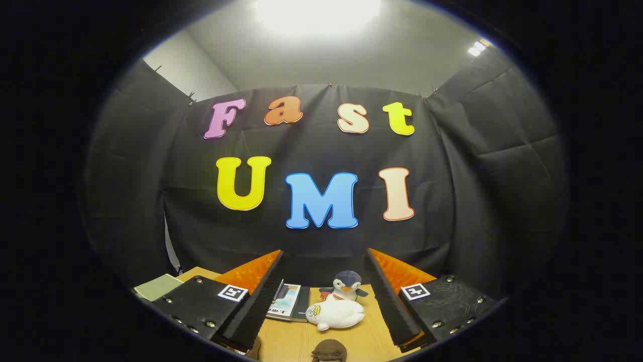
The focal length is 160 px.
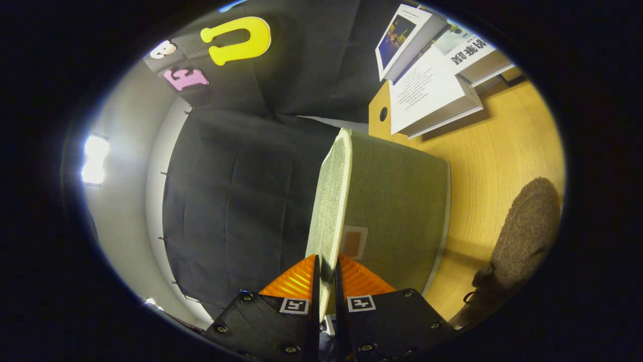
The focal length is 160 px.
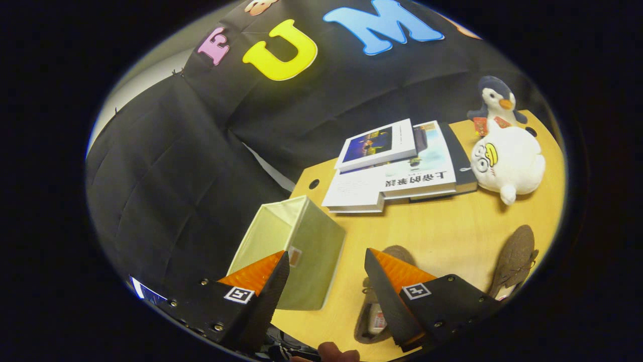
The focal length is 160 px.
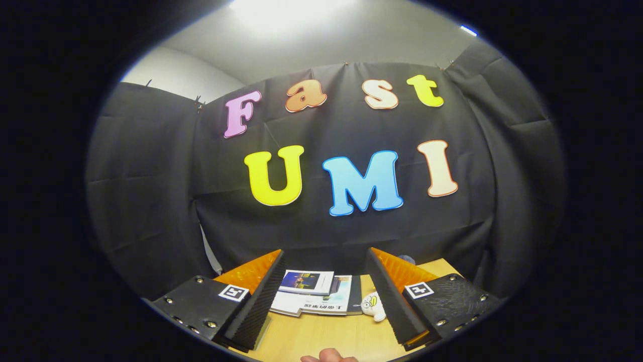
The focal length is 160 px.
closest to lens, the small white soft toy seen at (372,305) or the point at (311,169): small white soft toy seen at (372,305)
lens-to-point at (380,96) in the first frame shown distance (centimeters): 94.4
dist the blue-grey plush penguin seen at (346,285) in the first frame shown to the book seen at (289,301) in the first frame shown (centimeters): 23.7
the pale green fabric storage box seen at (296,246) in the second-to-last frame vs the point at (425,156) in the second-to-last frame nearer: pale green fabric storage box seen at (296,246) in the second-to-last frame
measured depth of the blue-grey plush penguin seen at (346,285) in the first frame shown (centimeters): 45.6
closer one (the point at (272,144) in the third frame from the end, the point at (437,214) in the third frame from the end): point at (437,214) in the third frame from the end
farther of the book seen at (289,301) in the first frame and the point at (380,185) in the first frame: point at (380,185) in the first frame
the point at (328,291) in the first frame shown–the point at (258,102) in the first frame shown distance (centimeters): 126.6
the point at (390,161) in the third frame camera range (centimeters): 39.1
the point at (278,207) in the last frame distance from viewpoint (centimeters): 81.2
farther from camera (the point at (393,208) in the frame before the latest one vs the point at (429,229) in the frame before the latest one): point at (393,208) in the frame before the latest one
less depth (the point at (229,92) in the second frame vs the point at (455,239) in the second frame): point at (455,239) in the second frame
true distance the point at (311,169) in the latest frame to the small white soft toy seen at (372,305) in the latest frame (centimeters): 71.0
